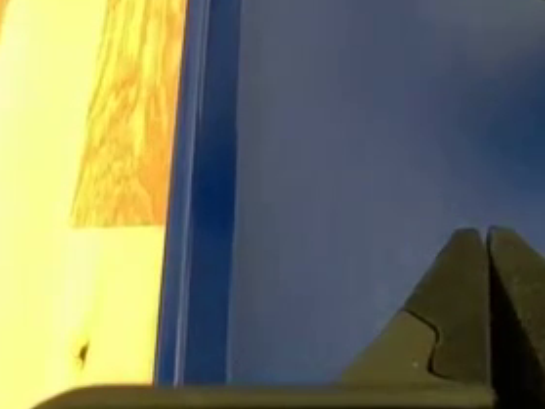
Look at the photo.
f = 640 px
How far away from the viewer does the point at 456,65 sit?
29.2 centimetres

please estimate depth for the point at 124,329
25.8 centimetres

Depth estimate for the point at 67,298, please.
26.5 centimetres

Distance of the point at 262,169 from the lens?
27.9 centimetres

